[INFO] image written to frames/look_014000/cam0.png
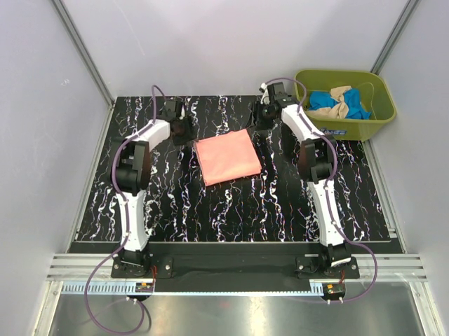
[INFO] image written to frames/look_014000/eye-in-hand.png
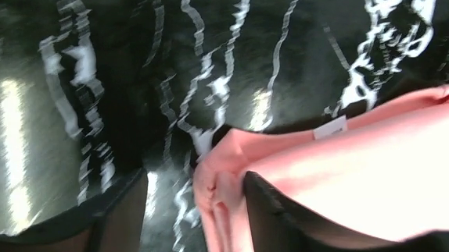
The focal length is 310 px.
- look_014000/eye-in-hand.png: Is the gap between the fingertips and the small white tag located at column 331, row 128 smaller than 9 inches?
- yep
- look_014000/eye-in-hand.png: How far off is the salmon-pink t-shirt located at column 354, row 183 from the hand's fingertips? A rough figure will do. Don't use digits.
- three inches
